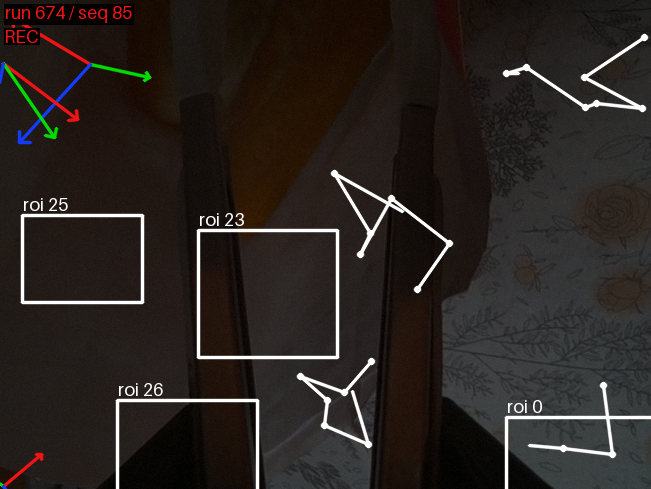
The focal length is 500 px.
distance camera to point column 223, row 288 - 77 millimeters.
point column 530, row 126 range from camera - 260 millimeters.
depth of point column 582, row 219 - 251 millimeters.
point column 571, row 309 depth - 259 millimeters.
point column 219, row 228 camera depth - 80 millimeters.
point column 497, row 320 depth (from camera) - 281 millimeters.
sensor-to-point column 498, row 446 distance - 71 millimeters.
